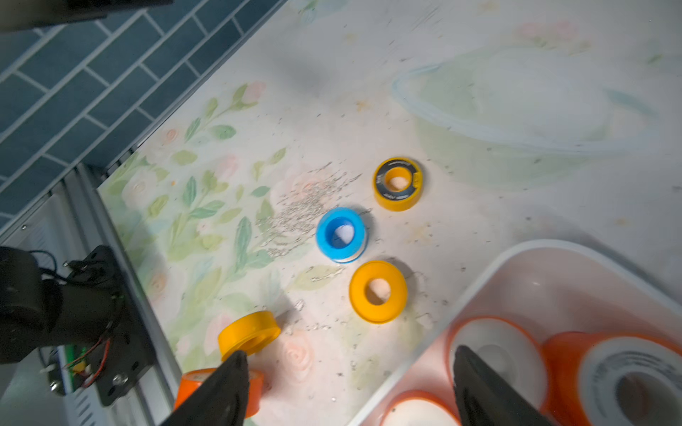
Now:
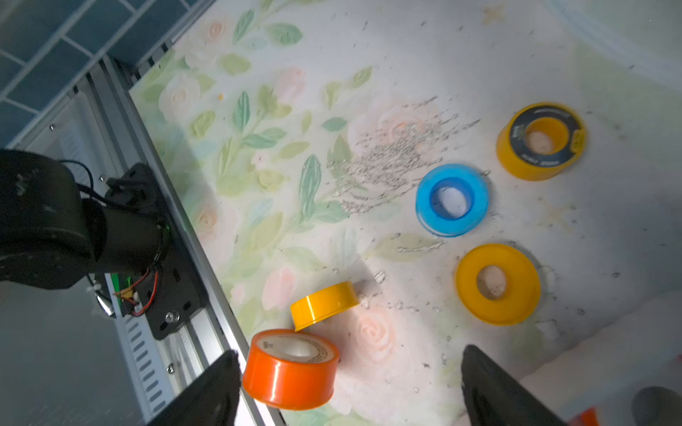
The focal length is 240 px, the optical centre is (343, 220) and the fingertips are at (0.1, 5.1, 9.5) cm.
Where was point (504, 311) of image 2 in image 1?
[387, 311]
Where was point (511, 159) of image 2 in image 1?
[380, 198]
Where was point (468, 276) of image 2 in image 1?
[358, 290]
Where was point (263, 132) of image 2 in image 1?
[206, 205]
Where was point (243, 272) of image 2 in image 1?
[188, 325]
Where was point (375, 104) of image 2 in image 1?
[289, 173]
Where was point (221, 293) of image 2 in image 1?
[169, 348]
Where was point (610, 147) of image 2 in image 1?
[444, 181]
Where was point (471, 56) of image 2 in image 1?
[351, 132]
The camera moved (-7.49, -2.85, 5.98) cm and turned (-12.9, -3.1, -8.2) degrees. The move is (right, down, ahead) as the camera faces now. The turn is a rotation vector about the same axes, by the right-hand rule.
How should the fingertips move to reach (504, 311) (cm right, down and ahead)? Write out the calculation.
In image 1: (387, 311)
Lens distortion: small
Corrected for the turn = (387, 311) rotated by (12.9, 3.1, 8.2) degrees = (388, 260)
Parallax in x = 388 - 504 = -116 px
Pixels from centre = 388 - 343 = 45 px
Depth = (focal length · move right - pixels from centre · move ahead) / parallax = (240 · (-7.49) - 45 · 5.98) / (-116) = (-1797.6 - 269.1) / (-116) = -2066.7 / (-116) = 17.8 cm
Right of the camera ≈ 11.9 cm
Down from the camera ≈ 6.2 cm
From the fingertips = (right, down, depth) - fingertips = (11.9, 6.2, 17.8) - (0.1, 5.1, 9.5) = (11.8, 1.1, 8.3) cm
Would the fingertips close on that exact spot? no
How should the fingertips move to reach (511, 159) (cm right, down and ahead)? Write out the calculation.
In image 1: (380, 198)
Lens distortion: small
Corrected for the turn = (380, 198) rotated by (12.9, 3.1, 8.2) degrees = (402, 148)
Parallax in x = 402 - 511 = -109 px
Pixels from centre = 402 - 343 = 59 px
Depth = (focal length · move right - pixels from centre · move ahead) / parallax = (240 · (-7.49) - 59 · 5.98) / (-109) = (-1797.6 - 352.82) / (-109) = -2150.42 / (-109) = 19.7 cm
Right of the camera ≈ 13.7 cm
Down from the camera ≈ -4.7 cm
From the fingertips = (right, down, depth) - fingertips = (13.7, -4.7, 19.7) - (0.1, 5.1, 9.5) = (13.6, -9.8, 10.2) cm
Would the fingertips close on that exact spot? no
